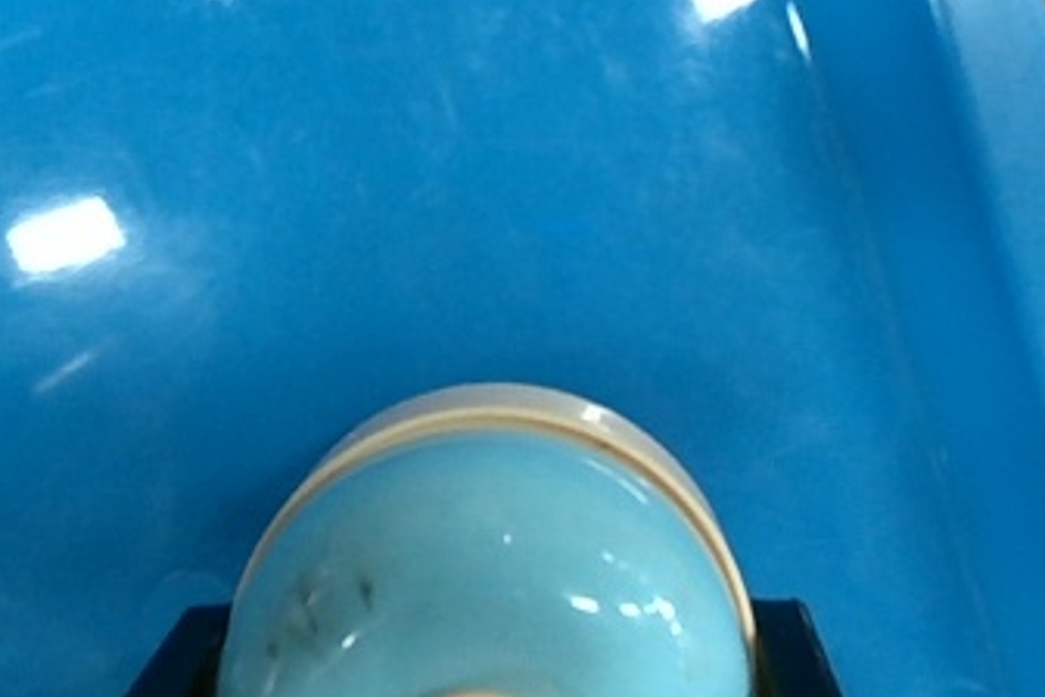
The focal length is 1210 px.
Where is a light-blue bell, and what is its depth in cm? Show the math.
Pixel: (502, 564)
Endpoints: (222, 668), (754, 668)
Size in the image = 754 − 222 = 532 px
True size ≈ 5.6 cm
Depth = focal length × true size ÷ size in the image = 1210 × 5.6 ÷ 532 = 12.7 cm
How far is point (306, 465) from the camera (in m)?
0.18
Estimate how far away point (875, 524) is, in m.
0.18
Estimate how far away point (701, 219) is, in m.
0.18
